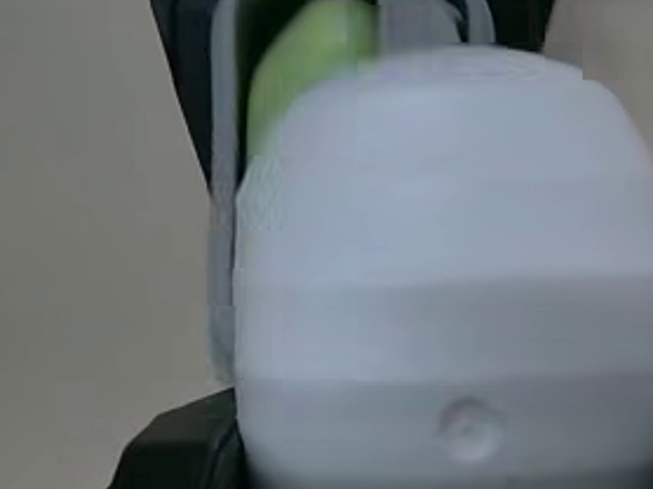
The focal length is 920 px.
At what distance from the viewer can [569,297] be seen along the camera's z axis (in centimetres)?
7.6

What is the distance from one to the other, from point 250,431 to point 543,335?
27 mm

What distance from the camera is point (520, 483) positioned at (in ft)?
0.244

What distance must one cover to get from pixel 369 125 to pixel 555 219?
1.8cm

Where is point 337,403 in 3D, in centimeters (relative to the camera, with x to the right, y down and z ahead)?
(0.1, 1.3, 7.6)

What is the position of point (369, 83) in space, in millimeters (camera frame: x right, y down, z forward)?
(4, -14, 85)

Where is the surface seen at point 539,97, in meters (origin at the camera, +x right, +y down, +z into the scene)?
(0.019, -0.013, 0.084)

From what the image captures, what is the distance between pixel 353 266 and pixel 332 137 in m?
0.013

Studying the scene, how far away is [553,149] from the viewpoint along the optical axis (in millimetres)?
81

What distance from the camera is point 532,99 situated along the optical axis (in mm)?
83

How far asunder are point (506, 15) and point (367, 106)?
0.069 meters

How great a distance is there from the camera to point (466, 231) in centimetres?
7.7

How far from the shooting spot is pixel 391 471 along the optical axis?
0.246 ft

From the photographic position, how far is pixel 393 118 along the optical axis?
0.270ft

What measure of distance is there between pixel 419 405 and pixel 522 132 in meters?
0.026

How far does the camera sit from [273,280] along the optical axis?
8.2 cm

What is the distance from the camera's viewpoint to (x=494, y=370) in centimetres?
7.4
